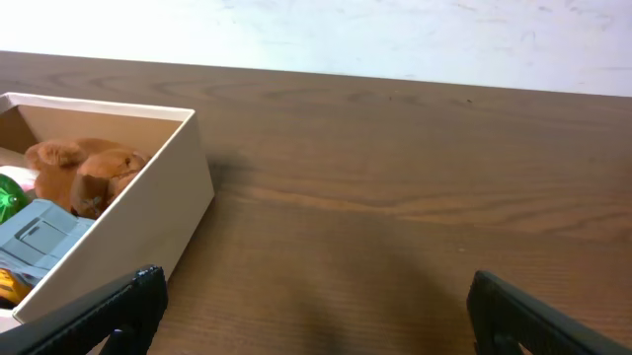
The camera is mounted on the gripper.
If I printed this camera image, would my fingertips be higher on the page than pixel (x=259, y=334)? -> yes
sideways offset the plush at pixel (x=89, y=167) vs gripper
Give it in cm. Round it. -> 17 cm to the left
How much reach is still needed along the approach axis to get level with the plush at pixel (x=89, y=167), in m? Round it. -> 0.15 m
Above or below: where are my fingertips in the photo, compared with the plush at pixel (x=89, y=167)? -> below
